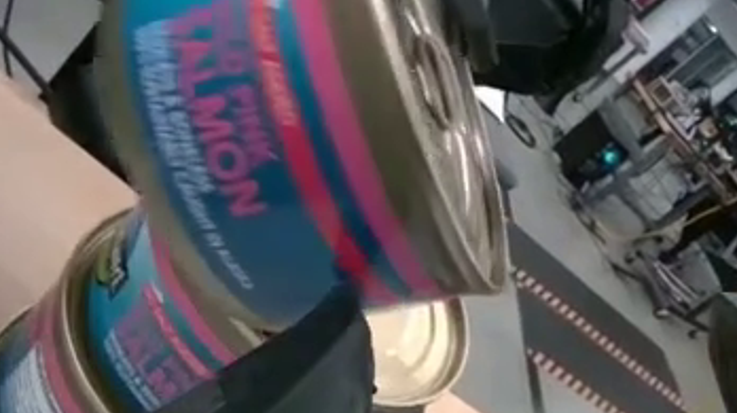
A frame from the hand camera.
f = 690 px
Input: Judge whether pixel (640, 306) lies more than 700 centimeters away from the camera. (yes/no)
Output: no
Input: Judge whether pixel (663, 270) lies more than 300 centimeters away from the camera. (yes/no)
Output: yes
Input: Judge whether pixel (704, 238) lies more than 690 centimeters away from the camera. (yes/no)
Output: no
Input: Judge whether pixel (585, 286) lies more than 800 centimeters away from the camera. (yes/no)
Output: no
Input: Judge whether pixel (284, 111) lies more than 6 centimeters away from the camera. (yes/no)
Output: yes
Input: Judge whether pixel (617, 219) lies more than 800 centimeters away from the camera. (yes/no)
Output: no
